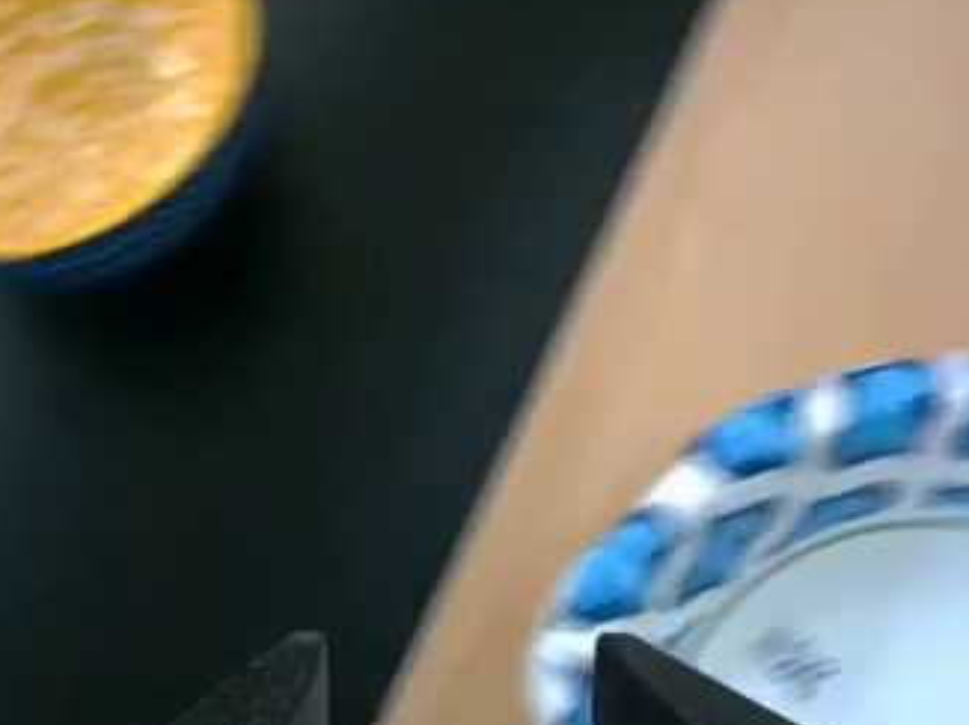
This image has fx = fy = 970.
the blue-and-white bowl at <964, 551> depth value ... 0.189 m.
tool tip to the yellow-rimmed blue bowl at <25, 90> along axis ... 0.234 m.
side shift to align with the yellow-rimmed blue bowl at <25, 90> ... Left 0.122 m.
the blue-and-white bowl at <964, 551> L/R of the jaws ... Right.
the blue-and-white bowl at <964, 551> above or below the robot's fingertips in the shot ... Above.
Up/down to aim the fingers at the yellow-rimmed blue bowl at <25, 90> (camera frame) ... Up.
